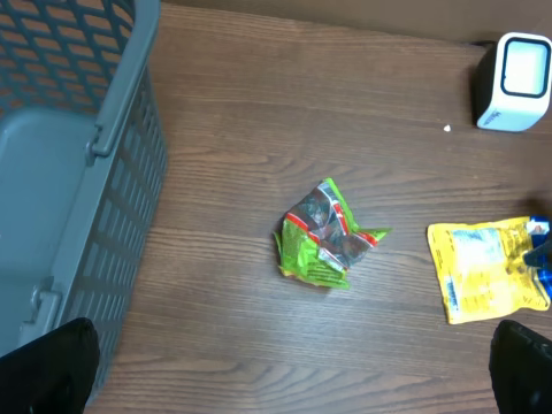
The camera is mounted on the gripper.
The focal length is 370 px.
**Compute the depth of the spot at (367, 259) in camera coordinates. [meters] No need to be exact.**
That's 0.52 m.

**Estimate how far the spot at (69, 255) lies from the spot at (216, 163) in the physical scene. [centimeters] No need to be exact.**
Straight line: 33 cm.

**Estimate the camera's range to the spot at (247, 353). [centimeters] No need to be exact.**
Somewhere near 48 cm.

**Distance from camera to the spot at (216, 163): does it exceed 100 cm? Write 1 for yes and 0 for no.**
0

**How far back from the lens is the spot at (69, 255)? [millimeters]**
I'd estimate 233 mm.

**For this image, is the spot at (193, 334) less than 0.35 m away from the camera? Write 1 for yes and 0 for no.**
0

